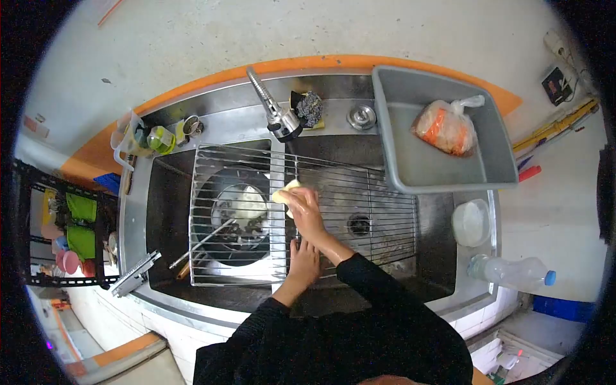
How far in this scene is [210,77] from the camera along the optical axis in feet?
1.465

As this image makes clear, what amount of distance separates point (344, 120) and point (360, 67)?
17.0 centimetres

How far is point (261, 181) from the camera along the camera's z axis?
31.94 inches

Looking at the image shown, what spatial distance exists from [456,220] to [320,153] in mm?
568

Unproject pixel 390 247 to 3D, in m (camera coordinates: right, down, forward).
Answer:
(0.333, 0.228, 0.768)

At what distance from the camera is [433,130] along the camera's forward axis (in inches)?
19.01

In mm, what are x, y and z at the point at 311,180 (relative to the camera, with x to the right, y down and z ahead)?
(-1, -58, 830)

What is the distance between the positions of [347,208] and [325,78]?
518 millimetres

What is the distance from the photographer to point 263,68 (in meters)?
0.451

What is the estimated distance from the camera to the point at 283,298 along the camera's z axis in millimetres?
386

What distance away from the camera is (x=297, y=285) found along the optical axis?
0.414 meters

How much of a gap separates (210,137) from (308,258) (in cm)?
49.5

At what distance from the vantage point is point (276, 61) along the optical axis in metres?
0.438

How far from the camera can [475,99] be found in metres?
0.427

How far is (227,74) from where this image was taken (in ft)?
1.487

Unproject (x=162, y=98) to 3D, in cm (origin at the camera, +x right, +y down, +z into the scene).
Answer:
(-49.6, -31.4, 45.1)

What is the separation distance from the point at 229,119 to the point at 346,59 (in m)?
0.407

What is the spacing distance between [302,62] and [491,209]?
0.764 m
